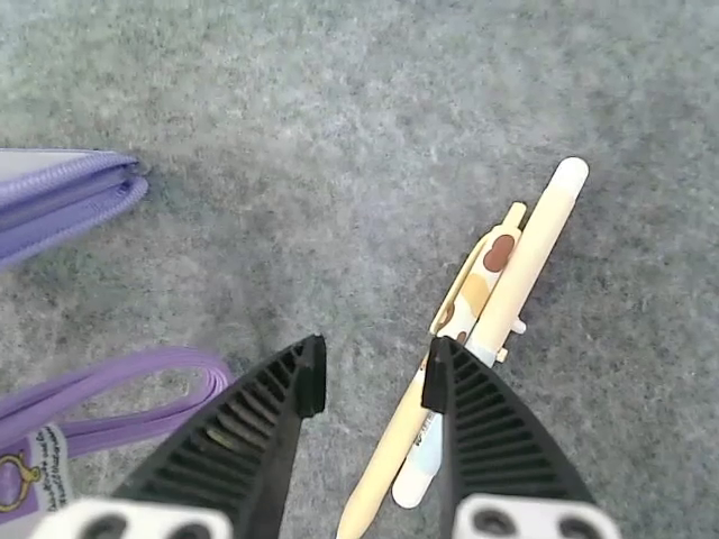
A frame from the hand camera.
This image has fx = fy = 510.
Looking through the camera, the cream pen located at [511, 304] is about 18.0 centimeters away.
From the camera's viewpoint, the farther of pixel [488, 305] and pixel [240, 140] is pixel [240, 140].
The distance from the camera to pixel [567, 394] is 18.1 centimeters.
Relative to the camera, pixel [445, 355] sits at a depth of 12.1 centimeters.
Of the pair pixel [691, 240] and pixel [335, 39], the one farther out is pixel [335, 39].
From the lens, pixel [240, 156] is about 21.7 centimeters away.
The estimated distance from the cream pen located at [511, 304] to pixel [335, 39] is 13.7 centimeters.
